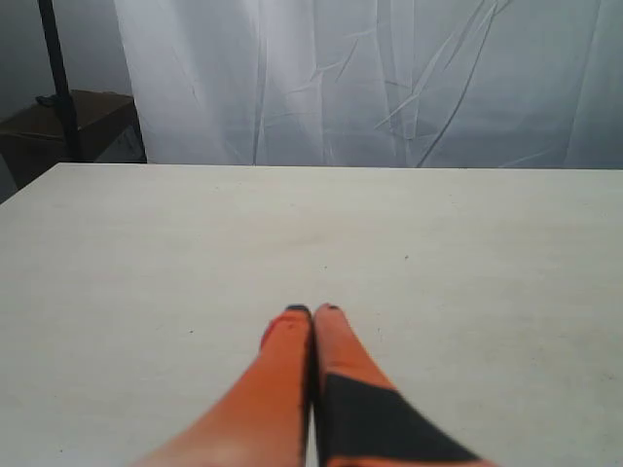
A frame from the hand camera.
What depth does the camera see the cardboard box at pixel (54, 123) at?
83.2 centimeters

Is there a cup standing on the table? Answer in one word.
No

I'd like to know which is nearer the camera: pixel (74, 241) or pixel (397, 22).
Pixel (74, 241)

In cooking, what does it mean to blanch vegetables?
Boil briefly, then cool quickly

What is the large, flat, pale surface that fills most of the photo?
It is a tabletop.

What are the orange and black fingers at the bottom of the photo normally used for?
They are used for gripping and picking up objects.

Does the gap between the lens and the dark pole at pixel (57, 79) exceed 100 centimeters? Answer yes or no.
No

